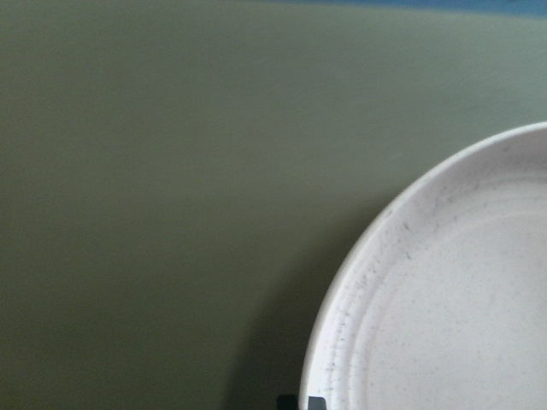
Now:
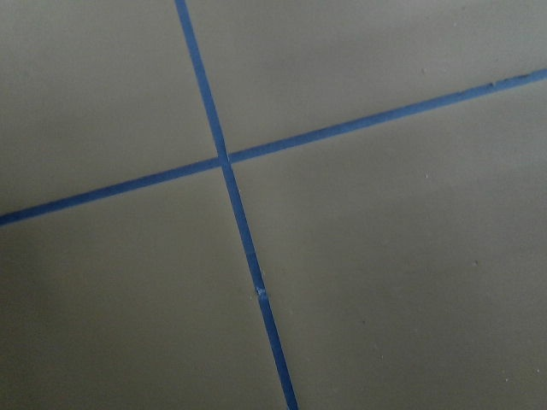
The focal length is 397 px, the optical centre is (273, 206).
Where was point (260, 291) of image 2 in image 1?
out of view
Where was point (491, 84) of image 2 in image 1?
out of view
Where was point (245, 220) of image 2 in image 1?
out of view
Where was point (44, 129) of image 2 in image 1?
out of view
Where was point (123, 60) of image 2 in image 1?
out of view
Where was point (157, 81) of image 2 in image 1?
out of view
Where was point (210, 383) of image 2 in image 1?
out of view
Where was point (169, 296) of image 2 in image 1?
out of view
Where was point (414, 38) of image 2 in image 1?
out of view
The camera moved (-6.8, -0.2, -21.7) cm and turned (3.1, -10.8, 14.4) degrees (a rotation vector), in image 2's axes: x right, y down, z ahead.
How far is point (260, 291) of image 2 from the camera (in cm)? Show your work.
Same point in image 1: out of view, so can't triangulate
Depth by eye ≈ 38.2 cm
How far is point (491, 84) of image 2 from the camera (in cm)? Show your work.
Same point in image 1: out of view, so can't triangulate
Depth by eye ≈ 37.8 cm
